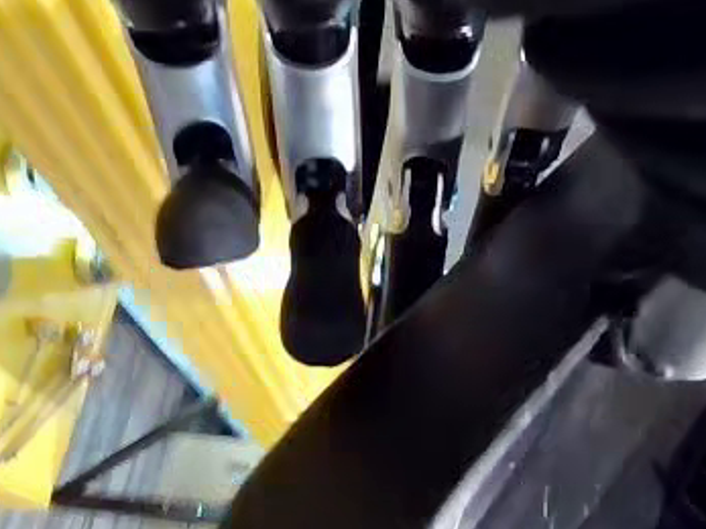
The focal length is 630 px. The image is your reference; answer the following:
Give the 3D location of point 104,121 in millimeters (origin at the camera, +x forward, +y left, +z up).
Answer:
(187, 68, 38)

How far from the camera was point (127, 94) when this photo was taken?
18.3 cm

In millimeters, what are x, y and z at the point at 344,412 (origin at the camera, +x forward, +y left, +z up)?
(85, 1, -20)

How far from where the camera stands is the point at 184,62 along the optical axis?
10.8 cm

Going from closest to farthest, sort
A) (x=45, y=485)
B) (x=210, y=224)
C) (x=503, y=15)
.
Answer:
(x=503, y=15) → (x=210, y=224) → (x=45, y=485)

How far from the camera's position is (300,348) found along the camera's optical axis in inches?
5.11

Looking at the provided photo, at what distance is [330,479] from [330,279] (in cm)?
5.1

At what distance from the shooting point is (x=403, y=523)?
0.07 meters

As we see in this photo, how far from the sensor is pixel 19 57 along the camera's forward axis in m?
0.17

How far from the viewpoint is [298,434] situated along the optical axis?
0.09 meters

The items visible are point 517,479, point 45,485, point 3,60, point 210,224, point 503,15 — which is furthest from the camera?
point 45,485

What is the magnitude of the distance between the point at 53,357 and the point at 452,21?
939 mm

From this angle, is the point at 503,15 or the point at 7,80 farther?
the point at 7,80

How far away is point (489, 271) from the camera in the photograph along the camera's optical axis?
0.305ft

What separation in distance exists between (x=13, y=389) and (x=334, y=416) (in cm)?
89.7

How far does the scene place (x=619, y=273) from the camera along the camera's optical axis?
0.274 ft

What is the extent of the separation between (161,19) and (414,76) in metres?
0.05

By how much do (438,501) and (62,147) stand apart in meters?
0.17

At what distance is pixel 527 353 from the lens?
82 mm

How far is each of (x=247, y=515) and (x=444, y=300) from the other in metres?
0.04

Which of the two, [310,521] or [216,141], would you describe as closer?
[310,521]

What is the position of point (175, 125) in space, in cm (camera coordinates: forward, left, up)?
(11.7, 3.0, 2.3)
